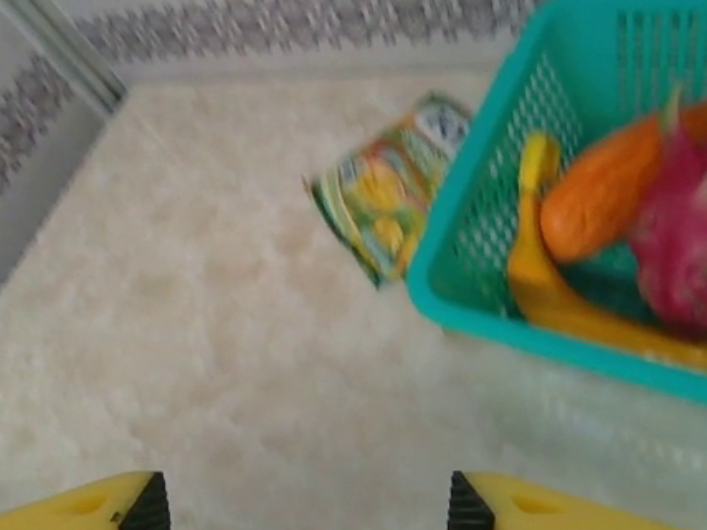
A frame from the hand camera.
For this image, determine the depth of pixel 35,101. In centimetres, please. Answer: 76.5 cm.
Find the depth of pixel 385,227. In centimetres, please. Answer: 50.9 cm.
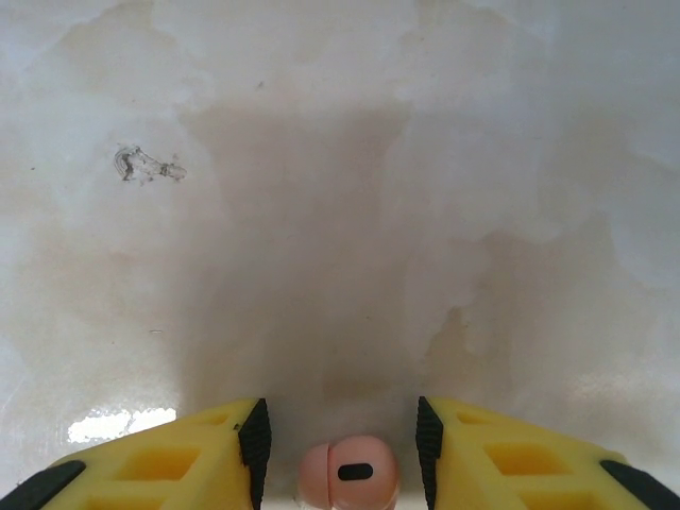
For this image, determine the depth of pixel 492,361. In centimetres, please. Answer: 9.4 cm.
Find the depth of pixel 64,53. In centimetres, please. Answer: 8.0 cm.
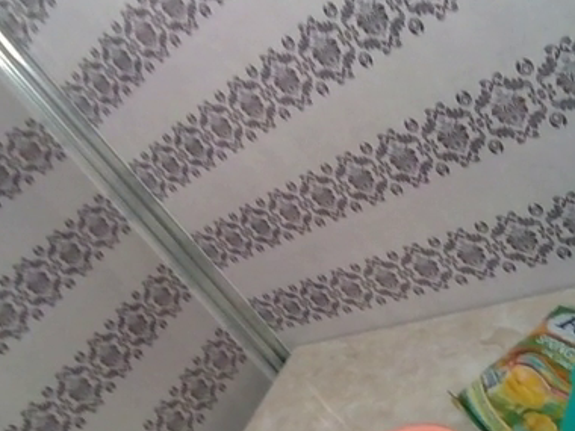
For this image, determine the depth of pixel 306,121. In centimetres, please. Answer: 65.7 cm.
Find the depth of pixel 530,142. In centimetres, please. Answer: 55.1 cm.
